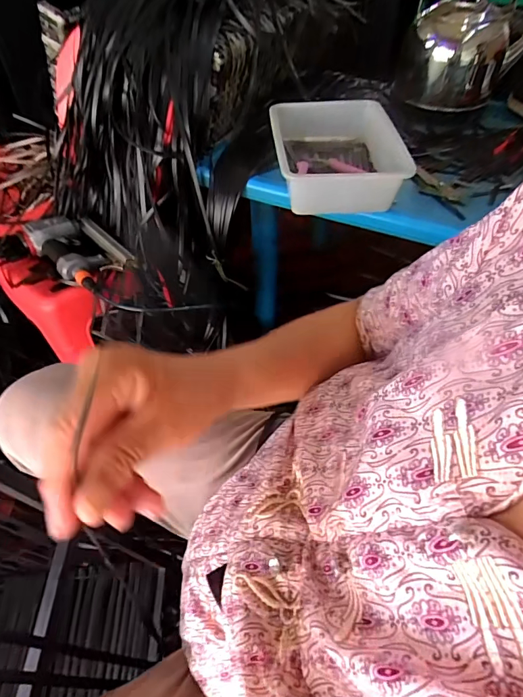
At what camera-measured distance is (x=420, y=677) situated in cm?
15.4

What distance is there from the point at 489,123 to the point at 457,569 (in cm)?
106.3

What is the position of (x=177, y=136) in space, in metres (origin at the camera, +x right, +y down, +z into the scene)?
(-0.151, -0.381, 0.741)

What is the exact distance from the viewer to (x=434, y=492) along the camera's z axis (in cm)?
18.1

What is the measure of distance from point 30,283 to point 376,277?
1.12m

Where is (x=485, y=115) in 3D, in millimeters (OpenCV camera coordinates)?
(507, -526, 934)

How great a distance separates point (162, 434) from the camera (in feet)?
0.70

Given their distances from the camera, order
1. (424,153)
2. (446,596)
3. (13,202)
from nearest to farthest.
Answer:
(446,596) → (424,153) → (13,202)

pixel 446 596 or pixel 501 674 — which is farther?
pixel 446 596

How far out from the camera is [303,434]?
30.0 centimetres

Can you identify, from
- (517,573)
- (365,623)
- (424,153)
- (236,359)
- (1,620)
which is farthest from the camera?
(424,153)

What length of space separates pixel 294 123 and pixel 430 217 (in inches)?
12.55

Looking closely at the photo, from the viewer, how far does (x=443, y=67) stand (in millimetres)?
869

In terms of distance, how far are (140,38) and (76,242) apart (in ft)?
1.33

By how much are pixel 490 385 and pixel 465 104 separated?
97.8 centimetres

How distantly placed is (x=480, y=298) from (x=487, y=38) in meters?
0.92

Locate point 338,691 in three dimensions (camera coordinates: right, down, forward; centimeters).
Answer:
(3.8, 16.7, 20.2)

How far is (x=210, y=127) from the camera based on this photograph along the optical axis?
81.2 cm

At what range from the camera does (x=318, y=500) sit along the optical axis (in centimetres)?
25.1

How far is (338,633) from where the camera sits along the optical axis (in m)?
0.20

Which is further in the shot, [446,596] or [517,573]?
[446,596]

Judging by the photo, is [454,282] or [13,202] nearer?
[454,282]

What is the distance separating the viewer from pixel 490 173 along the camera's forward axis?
79.4cm
